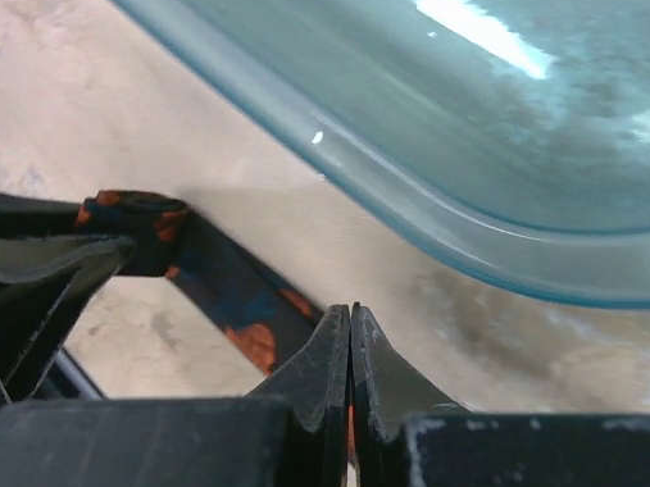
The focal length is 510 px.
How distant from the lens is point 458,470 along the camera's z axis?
0.030m

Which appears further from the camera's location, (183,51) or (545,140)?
(545,140)

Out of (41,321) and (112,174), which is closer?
(41,321)

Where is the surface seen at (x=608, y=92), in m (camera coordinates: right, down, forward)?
(0.093, -0.050, 0.160)

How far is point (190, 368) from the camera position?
10.76 inches

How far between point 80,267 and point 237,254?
73mm

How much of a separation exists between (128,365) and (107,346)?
2.1cm

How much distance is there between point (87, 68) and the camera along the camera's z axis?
0.953 feet

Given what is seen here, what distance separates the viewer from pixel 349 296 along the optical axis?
0.219 metres

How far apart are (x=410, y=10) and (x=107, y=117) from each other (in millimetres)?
181

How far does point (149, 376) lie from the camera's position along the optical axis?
0.956 feet

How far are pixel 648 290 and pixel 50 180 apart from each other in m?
0.326

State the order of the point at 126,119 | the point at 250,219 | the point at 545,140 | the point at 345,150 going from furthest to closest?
the point at 126,119
the point at 250,219
the point at 545,140
the point at 345,150

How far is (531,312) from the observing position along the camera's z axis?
18.0 centimetres

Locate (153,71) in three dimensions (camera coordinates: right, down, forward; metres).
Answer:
(-0.088, -0.088, 0.265)

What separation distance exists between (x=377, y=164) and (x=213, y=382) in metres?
0.183

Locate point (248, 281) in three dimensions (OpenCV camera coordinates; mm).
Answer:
(-36, 18, 239)

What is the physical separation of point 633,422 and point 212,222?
0.237m

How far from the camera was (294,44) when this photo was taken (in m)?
0.221

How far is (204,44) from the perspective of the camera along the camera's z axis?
147 mm

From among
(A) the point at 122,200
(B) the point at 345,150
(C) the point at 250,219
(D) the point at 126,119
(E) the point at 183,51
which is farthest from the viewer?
(D) the point at 126,119

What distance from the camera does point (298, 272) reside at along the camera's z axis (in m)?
0.231

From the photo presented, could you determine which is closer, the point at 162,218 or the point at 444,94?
the point at 444,94
